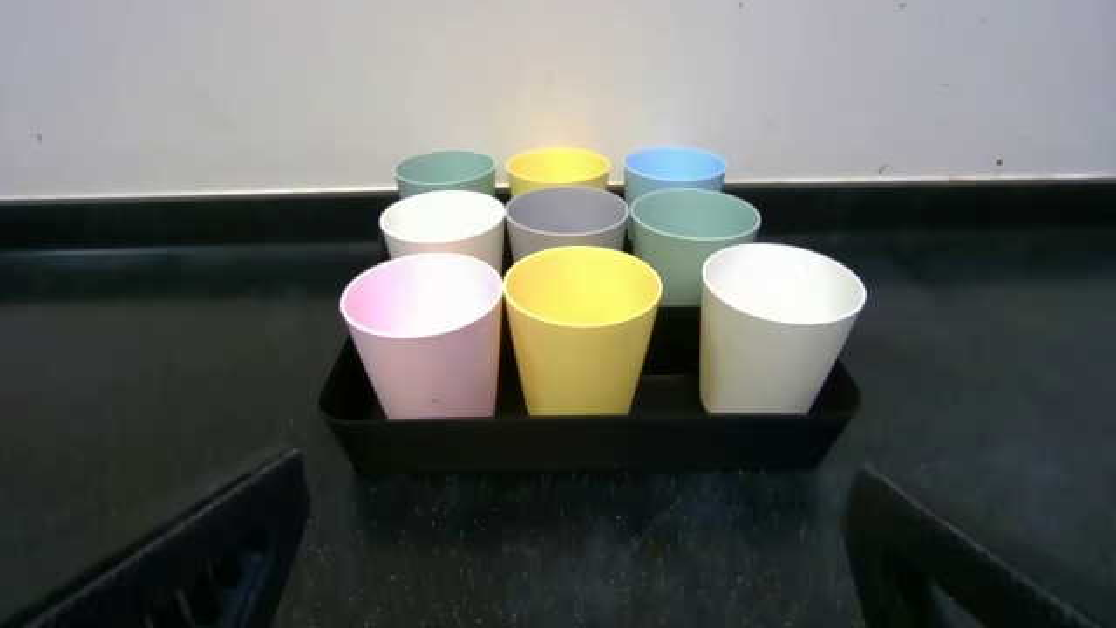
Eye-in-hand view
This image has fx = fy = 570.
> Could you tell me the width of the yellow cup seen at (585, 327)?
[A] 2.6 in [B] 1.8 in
A
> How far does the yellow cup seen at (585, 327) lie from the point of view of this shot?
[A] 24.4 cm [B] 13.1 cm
A
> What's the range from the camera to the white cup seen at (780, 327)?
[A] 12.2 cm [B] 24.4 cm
B
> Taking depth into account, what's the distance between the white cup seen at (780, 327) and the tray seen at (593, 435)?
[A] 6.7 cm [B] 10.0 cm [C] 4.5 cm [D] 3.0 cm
B
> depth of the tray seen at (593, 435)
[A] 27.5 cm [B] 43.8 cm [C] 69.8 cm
A
